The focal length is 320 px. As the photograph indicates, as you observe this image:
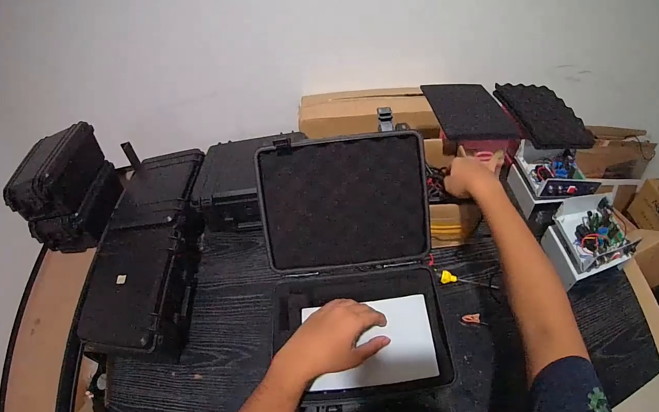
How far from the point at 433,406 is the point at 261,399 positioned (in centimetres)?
28.6

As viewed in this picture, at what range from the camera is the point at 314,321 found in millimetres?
396

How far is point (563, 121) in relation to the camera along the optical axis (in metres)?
0.633

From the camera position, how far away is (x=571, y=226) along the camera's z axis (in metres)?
0.535

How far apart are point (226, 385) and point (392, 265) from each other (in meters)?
0.374

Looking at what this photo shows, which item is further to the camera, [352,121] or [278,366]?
[352,121]

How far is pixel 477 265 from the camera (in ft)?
2.009

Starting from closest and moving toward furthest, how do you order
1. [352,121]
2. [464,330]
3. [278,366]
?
[278,366]
[464,330]
[352,121]

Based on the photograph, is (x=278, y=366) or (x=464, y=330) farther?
(x=464, y=330)

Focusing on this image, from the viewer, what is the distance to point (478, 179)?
1.521 feet

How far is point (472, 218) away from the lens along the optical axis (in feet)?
1.828

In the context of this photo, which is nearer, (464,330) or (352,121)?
(464,330)

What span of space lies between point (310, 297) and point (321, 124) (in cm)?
59.6

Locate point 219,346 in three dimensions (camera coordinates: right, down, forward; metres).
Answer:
(-0.212, 0.265, 0.531)

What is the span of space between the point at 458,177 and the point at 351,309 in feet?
0.909

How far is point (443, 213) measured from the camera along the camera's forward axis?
574 millimetres

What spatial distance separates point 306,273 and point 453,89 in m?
0.614

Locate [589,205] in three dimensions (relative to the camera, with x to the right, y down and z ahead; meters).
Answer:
(0.817, -0.005, 0.748)

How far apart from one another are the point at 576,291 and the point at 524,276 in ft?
1.022

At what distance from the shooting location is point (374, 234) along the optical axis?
518 mm

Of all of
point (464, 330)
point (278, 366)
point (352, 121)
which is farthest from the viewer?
point (352, 121)

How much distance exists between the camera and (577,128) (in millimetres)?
613

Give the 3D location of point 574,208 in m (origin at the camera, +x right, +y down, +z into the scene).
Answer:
(0.743, 0.005, 0.751)
